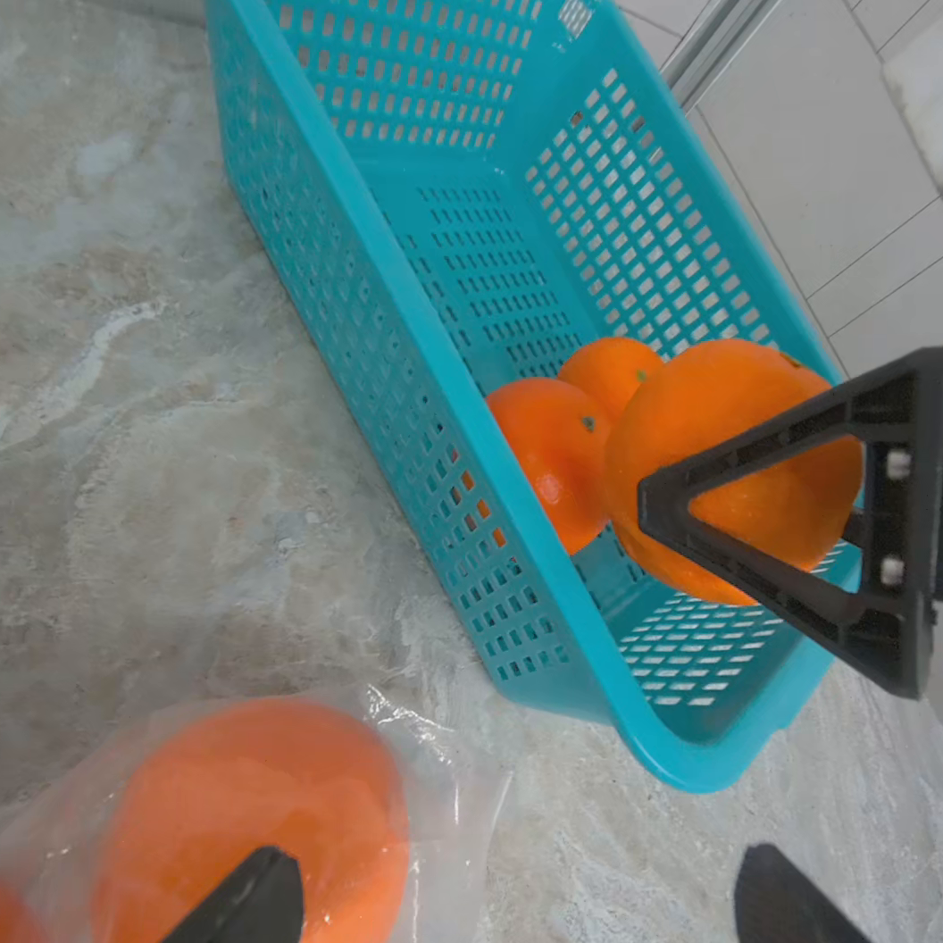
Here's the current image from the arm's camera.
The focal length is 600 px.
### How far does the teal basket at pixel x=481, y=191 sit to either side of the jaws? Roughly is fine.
3 cm to the left

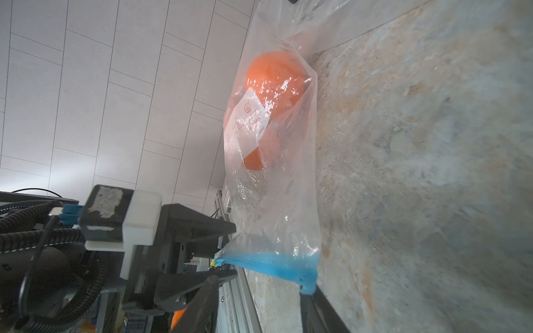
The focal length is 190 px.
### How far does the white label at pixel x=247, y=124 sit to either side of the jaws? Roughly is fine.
2 cm to the left

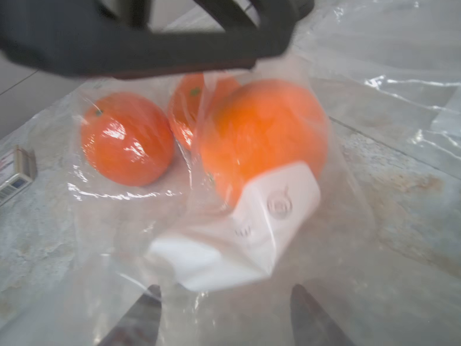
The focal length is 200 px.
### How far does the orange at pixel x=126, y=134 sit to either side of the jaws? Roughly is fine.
8 cm to the left

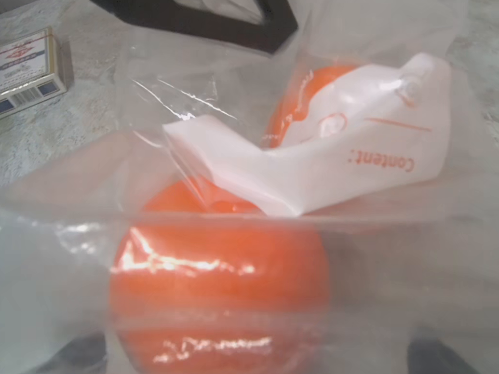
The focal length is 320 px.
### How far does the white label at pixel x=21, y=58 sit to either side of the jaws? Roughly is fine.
23 cm to the left

